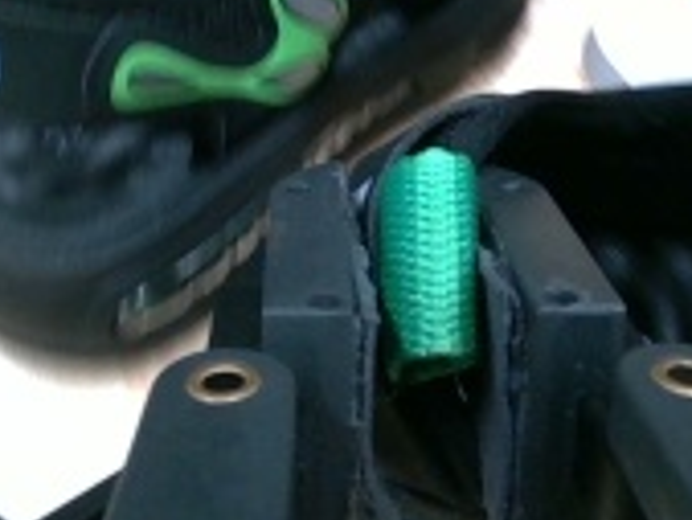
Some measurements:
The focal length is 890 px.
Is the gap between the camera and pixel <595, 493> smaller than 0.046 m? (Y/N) N
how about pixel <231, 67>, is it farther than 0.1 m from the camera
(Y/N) Y
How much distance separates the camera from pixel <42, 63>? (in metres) 0.133 m
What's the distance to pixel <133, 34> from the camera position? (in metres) 0.137 m
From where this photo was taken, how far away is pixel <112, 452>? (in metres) 0.178 m
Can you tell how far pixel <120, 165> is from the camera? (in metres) 0.172 m
